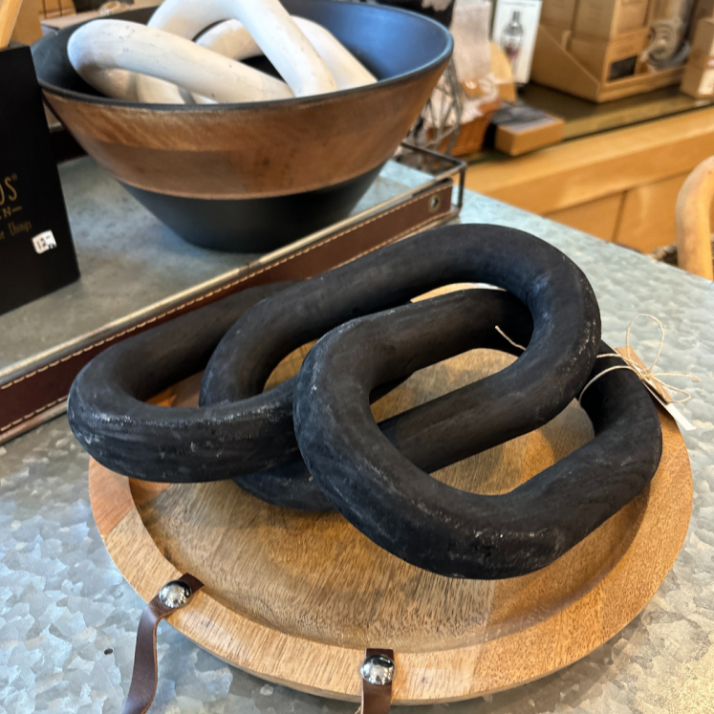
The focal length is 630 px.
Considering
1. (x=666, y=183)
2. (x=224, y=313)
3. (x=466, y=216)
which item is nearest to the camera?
(x=224, y=313)

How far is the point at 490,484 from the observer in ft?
1.34

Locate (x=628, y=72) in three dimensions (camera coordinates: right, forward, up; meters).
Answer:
(0.64, 1.49, 0.67)

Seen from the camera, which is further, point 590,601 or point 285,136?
point 285,136

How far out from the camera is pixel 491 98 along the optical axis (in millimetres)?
1215

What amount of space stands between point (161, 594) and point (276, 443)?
96 mm

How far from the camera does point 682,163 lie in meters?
1.41

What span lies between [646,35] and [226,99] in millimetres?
1284

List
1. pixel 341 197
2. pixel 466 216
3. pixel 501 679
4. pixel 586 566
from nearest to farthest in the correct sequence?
pixel 501 679
pixel 586 566
pixel 341 197
pixel 466 216

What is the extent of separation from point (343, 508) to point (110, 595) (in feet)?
0.57

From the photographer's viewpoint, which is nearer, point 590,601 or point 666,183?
point 590,601

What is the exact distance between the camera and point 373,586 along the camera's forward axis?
35 cm

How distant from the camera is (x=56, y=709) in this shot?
32 centimetres

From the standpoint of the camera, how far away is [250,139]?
1.53ft

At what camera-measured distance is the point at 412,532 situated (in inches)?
11.1

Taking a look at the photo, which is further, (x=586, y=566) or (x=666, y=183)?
(x=666, y=183)

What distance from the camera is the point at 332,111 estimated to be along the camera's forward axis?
0.47 metres

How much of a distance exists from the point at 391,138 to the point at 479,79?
0.75m

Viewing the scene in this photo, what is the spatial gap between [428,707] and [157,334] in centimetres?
29

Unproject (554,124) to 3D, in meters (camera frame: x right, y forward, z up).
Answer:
(0.39, 1.26, 0.46)

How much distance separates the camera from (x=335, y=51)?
1.92ft

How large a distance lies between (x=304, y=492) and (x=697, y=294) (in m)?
0.48

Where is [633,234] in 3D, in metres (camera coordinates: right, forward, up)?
(0.65, 1.48, 0.29)
